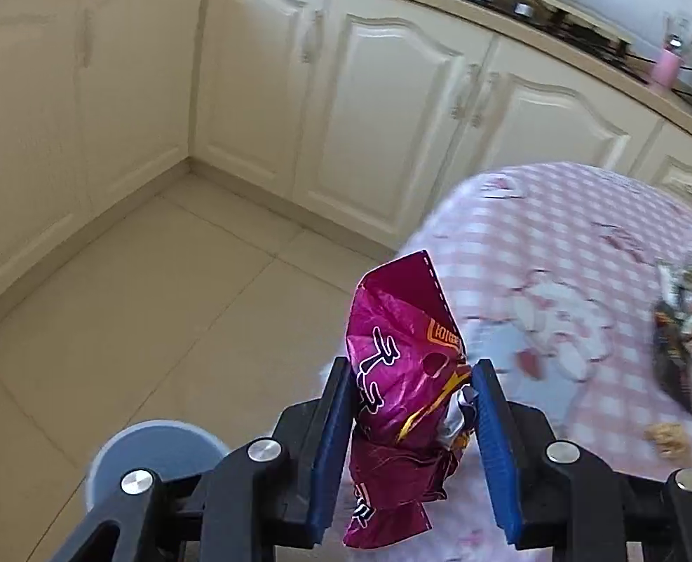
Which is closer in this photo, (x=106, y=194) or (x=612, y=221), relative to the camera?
(x=612, y=221)

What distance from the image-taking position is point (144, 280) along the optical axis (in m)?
1.090

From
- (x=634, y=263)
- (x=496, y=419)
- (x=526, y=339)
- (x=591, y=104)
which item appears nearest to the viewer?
(x=496, y=419)

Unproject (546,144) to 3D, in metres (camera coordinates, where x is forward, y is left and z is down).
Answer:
(0.869, -0.446, -0.309)

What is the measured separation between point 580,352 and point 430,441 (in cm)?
16.9

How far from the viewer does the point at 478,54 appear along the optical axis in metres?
0.817

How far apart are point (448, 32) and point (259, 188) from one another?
764mm

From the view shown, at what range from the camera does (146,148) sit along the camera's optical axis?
1167 millimetres

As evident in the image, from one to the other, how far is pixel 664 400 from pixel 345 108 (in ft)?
3.292

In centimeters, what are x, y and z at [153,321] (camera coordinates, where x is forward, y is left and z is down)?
(101.1, 48.5, 10.2)

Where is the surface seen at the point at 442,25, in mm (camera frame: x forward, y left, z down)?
(812, -193, -558)

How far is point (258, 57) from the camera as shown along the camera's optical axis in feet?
3.477

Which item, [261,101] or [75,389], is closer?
[75,389]

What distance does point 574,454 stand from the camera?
0.070 meters

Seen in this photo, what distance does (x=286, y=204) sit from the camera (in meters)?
1.338

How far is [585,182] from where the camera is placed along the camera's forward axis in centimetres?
40.5

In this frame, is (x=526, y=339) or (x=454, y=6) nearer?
(x=526, y=339)

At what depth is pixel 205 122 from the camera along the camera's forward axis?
1.280 meters

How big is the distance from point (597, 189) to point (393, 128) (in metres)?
0.697

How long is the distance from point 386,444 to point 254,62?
119.2 cm

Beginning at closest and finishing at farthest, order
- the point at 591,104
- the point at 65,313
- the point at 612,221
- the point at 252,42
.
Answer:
the point at 612,221 → the point at 591,104 → the point at 65,313 → the point at 252,42

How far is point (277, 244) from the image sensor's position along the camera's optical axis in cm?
129.4

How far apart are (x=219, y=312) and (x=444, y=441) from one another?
1033mm
